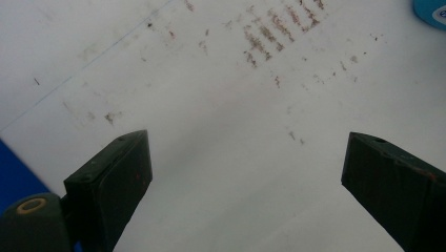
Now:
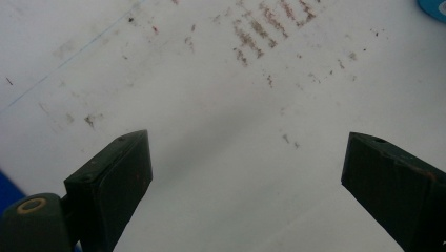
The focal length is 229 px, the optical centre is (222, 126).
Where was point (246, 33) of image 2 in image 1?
[256, 37]
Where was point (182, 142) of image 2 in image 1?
[195, 138]
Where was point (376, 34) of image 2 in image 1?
[375, 38]
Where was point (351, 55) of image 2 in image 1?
[353, 58]
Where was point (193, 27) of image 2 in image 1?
[206, 32]
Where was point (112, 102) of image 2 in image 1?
[130, 101]
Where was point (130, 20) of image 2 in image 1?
[149, 25]
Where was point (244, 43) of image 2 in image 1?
[254, 47]
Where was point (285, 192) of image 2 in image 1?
[291, 187]
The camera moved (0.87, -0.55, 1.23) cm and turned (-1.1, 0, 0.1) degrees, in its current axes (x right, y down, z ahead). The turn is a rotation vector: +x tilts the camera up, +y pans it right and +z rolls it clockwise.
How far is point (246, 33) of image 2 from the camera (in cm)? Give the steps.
Same point in image 1: (256, 37)
Lens distortion: small
Without the rotation = (256, 37) rotated by (1.1, 0, -0.1) degrees = (256, 32)
Disparity in x = 256 - 246 = 10 px
Pixels from centre = 256 - 222 = 34 px
Depth = (focal length * move right - pixels from centre * move ahead) / disparity = (229 * 0.87 - 34 * 1.23) / 10 = (199.23 - 41.82) / 10 = 157.41 / 10 = 15.7 cm
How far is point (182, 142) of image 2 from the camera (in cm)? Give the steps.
Same point in image 1: (195, 138)
Lens distortion: small
Without the rotation = (195, 138) rotated by (1.1, 0, -0.1) degrees = (195, 134)
Disparity in x = 195 - 182 = 13 px
Pixels from centre = 195 - 222 = -27 px
Depth = (focal length * move right - pixels from centre * move ahead) / disparity = (229 * 0.87 - (-27) * 1.23) / 13 = (199.23 - (-33.21)) / 13 = 232.44 / 13 = 17.9 cm
